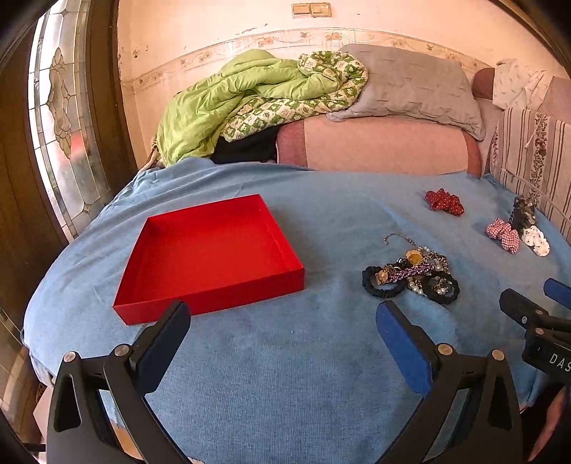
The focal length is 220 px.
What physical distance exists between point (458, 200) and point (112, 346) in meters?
0.671

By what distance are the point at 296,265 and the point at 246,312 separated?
82 millimetres

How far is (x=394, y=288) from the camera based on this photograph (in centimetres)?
23.4

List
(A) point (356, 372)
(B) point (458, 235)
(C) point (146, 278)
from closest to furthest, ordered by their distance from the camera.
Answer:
(A) point (356, 372), (C) point (146, 278), (B) point (458, 235)

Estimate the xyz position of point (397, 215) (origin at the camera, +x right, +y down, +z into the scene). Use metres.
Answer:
(0.226, -0.046, 0.392)

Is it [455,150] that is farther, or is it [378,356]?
[455,150]

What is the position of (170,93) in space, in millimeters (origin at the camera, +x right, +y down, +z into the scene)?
(-592, -757, 844)

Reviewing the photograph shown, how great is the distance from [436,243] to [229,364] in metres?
0.354

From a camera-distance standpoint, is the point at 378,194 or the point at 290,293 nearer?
the point at 290,293

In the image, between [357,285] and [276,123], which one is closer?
[357,285]

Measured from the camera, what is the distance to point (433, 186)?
0.510m

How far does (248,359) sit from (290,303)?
8.2 cm

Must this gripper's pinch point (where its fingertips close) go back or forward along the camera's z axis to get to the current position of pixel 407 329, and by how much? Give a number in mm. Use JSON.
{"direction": "back", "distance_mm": 54}

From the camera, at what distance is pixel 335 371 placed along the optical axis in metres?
0.168

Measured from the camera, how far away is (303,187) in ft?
1.760

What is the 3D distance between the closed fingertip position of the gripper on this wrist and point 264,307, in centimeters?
12.1

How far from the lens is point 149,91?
83.3 centimetres

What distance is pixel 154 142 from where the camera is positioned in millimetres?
726

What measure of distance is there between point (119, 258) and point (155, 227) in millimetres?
99

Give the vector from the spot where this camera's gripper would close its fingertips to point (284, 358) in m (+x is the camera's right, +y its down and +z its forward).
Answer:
(0.001, 0.077, 0.054)

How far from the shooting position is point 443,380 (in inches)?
1.79

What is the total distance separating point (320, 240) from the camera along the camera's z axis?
0.346 metres

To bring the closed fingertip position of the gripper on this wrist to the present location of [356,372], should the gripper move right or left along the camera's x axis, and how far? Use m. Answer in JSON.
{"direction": "right", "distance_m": 0.065}

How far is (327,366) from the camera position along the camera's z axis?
0.173 m

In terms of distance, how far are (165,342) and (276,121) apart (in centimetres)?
73.2

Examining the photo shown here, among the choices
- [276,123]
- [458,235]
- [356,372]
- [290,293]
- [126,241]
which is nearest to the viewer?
[356,372]

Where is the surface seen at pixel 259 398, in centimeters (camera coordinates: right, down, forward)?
(-2.1, 13.8, 15.1)
